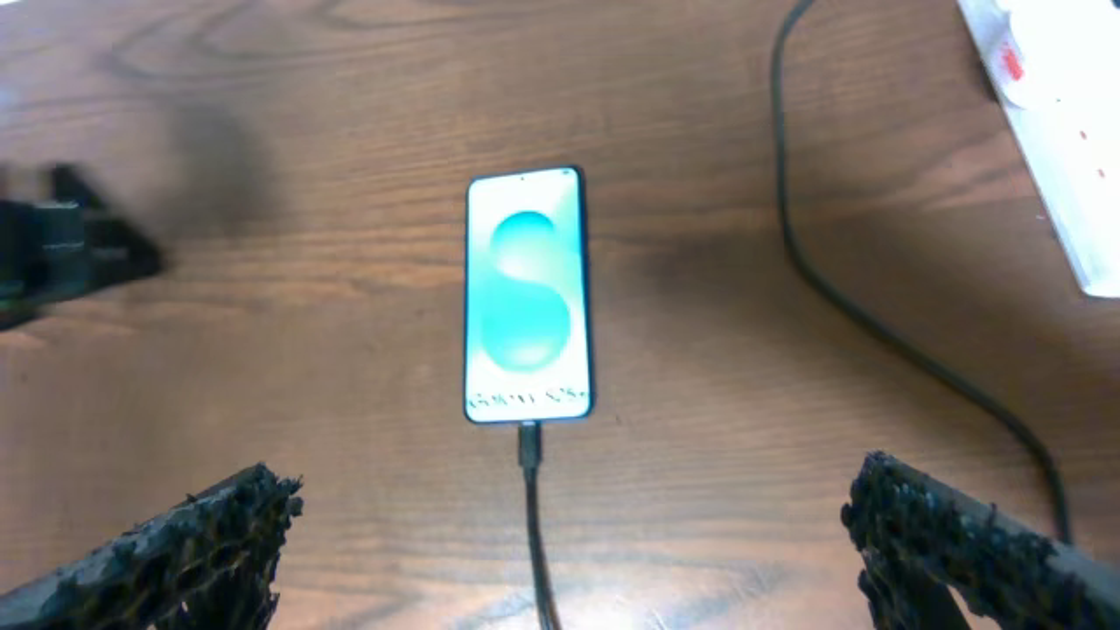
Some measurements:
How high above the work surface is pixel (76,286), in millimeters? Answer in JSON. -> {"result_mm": 120}
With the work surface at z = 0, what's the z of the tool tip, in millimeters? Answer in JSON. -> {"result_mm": 222}
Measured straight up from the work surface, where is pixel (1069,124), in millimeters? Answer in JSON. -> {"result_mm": 24}
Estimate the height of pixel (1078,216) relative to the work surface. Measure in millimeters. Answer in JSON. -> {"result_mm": 17}
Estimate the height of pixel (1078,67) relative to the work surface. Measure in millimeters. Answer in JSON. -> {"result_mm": 54}
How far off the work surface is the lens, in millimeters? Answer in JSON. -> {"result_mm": 321}
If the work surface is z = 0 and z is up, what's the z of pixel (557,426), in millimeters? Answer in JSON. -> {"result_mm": 0}
